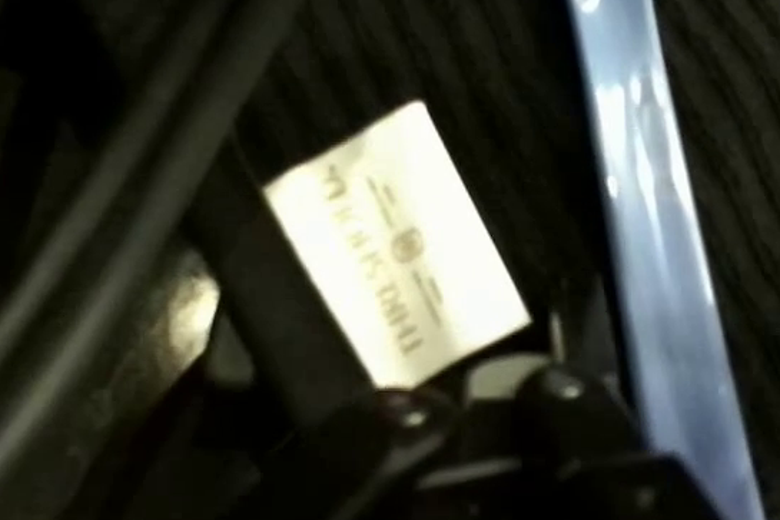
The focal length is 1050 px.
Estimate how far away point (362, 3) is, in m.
0.181
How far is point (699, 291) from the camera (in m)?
0.170
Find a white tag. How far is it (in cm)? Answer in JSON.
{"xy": [372, 205], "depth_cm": 16.9}
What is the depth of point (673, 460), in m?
0.104
